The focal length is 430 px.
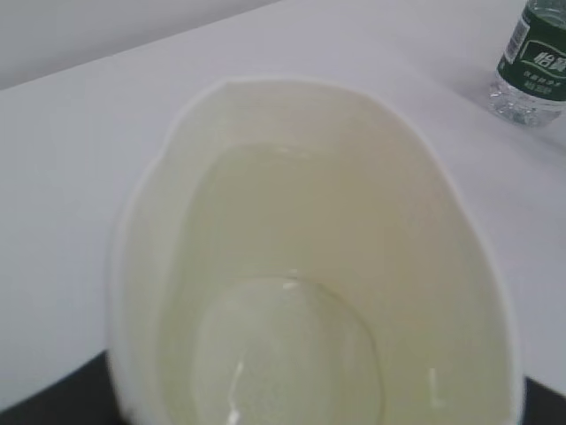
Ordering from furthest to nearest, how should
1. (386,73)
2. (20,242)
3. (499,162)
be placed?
(386,73)
(499,162)
(20,242)

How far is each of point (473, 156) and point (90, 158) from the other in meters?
0.28

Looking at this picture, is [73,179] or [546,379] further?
[73,179]

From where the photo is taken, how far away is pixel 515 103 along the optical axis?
1.190 feet

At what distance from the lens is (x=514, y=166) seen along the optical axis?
320mm

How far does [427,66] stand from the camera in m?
0.41

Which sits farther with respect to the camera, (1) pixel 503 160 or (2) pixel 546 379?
(1) pixel 503 160

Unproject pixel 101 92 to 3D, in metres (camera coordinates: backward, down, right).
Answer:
(-0.358, -0.086, -0.149)

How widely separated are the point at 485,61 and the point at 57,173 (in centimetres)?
38.5

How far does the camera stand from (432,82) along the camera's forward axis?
1.282 ft

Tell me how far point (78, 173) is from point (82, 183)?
0.01 m

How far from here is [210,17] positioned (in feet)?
1.52

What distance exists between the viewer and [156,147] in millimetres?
316

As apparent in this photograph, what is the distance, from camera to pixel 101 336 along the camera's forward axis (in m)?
0.22

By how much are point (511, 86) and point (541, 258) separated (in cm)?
16.0

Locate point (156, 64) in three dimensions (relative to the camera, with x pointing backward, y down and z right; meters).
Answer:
(-0.390, -0.119, -0.113)

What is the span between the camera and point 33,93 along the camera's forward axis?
0.35 meters
